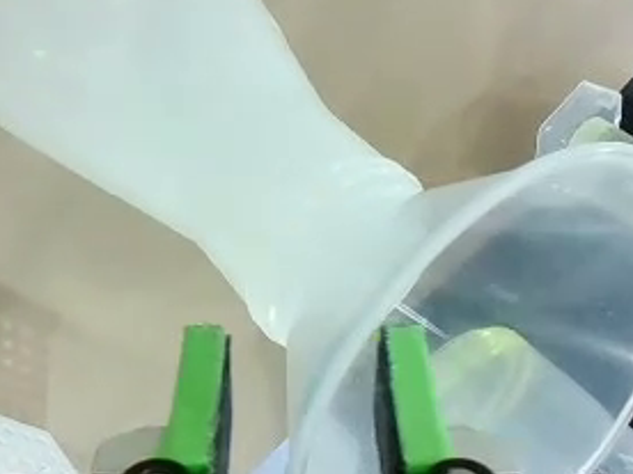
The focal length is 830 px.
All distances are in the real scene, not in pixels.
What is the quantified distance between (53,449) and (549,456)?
302 millimetres

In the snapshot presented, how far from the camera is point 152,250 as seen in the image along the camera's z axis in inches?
14.96

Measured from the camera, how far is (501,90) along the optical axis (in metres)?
0.467

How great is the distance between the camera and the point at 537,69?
0.475 metres

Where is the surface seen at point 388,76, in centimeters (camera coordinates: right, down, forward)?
(3.6, -7.9, 40.4)

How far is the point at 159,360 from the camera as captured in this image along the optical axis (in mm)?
430

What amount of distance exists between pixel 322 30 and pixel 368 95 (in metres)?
0.053

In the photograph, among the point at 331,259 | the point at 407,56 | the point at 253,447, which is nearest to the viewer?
the point at 331,259

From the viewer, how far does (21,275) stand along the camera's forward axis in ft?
1.125

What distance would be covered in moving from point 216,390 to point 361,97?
292mm

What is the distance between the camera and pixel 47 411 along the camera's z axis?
0.402 m

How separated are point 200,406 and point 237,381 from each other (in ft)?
1.203

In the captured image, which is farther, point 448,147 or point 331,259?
point 448,147

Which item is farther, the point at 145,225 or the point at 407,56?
the point at 407,56

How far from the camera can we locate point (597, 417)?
0.170 meters

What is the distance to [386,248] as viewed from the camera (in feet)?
0.474

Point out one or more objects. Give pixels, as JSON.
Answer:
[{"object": "flask", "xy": [136, 67]}, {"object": "funnel", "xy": [546, 273]}]

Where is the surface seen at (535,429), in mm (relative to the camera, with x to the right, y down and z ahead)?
(46, 41, 168)
